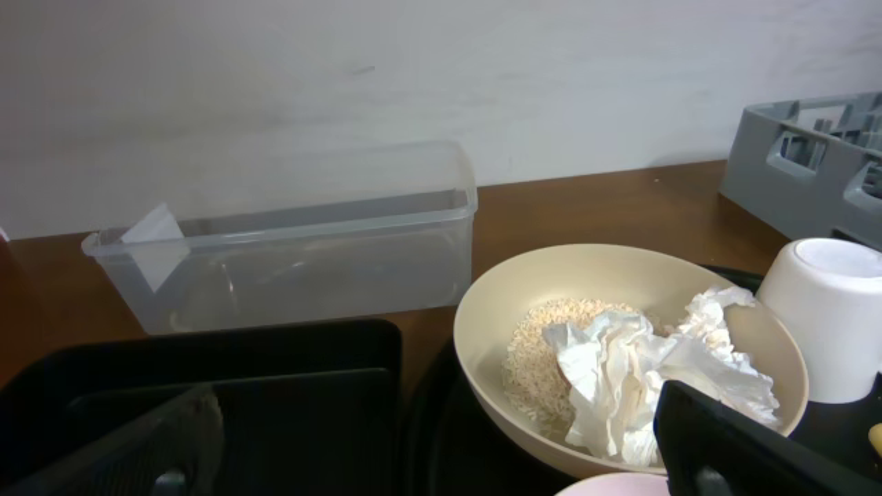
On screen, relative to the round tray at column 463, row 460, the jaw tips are higher.
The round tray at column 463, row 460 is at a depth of 268 mm.
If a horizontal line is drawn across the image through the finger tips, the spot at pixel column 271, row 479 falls below it.
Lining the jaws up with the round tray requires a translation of 13 mm right and 160 mm down.
